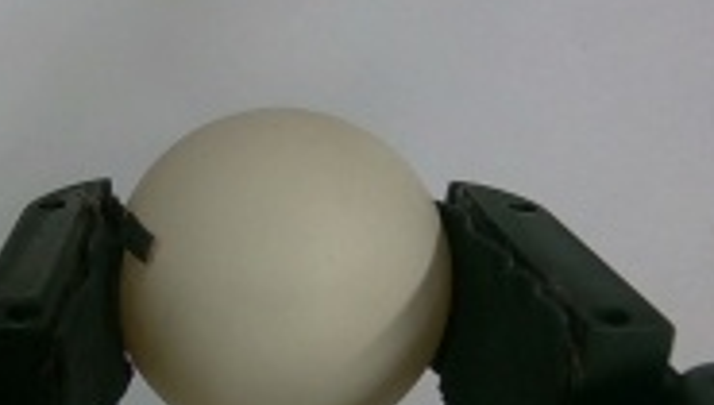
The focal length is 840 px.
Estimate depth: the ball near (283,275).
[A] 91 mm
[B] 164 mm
A
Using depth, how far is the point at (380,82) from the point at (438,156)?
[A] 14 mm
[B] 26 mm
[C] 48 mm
B
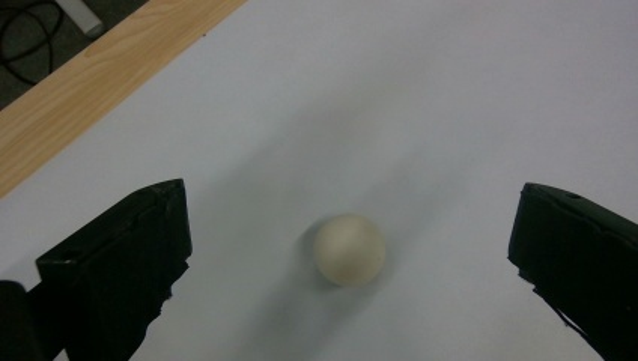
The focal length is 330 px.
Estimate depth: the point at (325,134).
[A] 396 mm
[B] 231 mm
B
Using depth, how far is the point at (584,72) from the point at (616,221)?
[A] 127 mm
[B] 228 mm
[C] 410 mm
B
